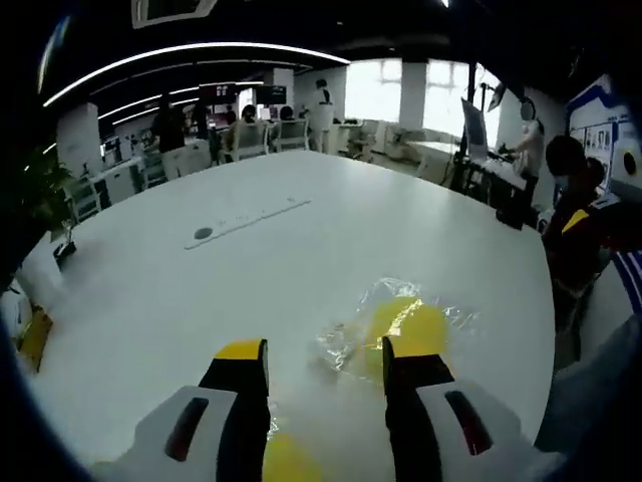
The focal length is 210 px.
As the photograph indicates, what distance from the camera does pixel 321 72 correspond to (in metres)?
4.888

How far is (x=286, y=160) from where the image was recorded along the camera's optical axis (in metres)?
0.874

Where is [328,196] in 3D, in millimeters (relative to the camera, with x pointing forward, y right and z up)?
(516, 8, 110)

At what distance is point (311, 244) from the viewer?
343 mm

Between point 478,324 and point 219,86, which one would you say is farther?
point 219,86

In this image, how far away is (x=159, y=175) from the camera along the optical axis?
2.071 meters

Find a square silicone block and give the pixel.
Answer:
(286, 460)

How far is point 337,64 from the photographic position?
14.512 ft

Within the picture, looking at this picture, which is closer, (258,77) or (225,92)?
(225,92)

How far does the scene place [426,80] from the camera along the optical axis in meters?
3.352

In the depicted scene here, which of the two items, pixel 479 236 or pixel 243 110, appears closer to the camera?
pixel 479 236

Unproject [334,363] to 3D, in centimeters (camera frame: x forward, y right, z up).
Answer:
(17.9, 0.9, -11.6)

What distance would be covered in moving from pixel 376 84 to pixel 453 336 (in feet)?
18.873

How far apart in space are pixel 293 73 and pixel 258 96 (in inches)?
151.44

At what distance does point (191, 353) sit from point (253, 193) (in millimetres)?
436

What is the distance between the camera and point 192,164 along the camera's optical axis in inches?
89.67

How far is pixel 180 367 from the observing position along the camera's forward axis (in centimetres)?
15.2

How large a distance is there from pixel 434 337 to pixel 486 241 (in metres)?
0.333
